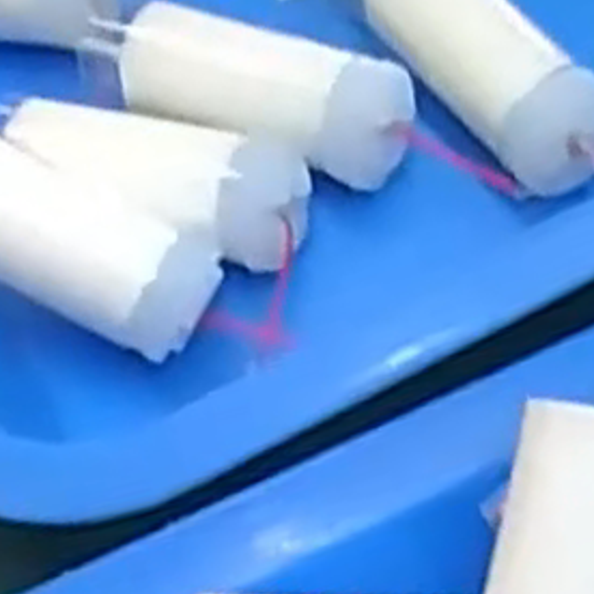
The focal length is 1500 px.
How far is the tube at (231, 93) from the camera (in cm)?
25.5
